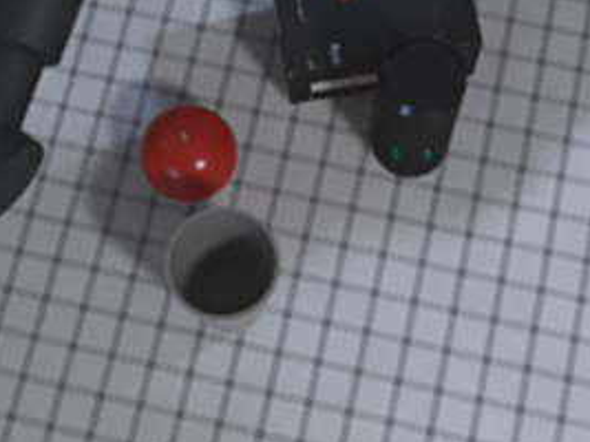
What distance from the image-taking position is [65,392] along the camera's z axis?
925 millimetres

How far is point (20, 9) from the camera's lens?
0.847 m

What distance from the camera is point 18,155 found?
0.847 metres

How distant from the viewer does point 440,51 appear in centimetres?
84.1

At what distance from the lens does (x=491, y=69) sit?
0.980m

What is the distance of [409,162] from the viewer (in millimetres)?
920
